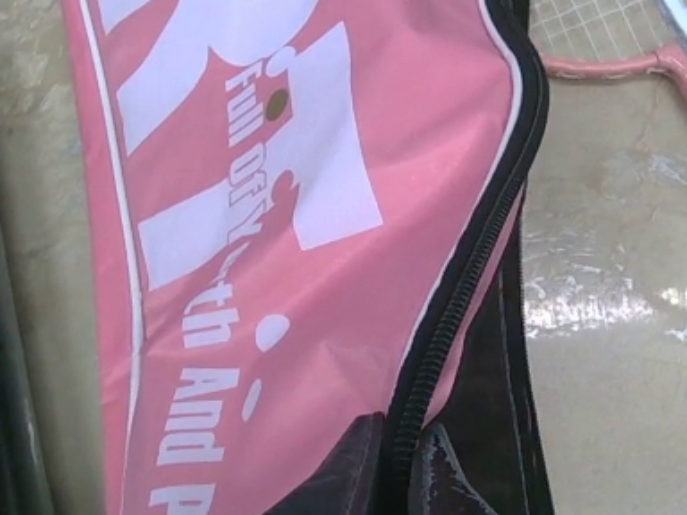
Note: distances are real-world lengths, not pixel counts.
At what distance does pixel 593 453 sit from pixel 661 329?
0.06m

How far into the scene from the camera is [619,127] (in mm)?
312

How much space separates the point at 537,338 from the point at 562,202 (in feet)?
0.21

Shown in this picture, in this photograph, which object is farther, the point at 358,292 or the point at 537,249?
the point at 537,249

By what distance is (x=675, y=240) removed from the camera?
0.30 metres

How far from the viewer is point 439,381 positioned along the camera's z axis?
0.399 ft

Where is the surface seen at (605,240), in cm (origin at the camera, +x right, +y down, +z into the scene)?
(11.7, -0.8, 30.3)

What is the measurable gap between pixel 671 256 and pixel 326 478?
0.25 meters

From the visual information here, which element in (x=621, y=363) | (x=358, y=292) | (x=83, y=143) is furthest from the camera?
(x=83, y=143)

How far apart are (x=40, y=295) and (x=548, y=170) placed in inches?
9.23

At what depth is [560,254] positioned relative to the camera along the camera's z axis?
11.97 inches

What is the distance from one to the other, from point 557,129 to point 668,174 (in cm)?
5.5

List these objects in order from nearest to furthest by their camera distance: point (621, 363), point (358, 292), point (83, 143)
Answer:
point (358, 292)
point (621, 363)
point (83, 143)

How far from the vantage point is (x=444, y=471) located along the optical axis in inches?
4.15

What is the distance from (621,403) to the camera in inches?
11.33

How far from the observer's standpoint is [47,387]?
1.050 ft

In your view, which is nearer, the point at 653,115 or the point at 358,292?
the point at 358,292

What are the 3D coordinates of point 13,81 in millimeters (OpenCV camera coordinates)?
(-150, -80, 351)

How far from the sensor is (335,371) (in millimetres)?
157

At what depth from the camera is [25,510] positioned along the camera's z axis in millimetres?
271

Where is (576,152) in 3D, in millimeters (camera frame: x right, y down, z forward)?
(106, -48, 312)

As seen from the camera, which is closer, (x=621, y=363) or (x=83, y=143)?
(x=621, y=363)

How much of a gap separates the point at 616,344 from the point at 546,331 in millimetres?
31
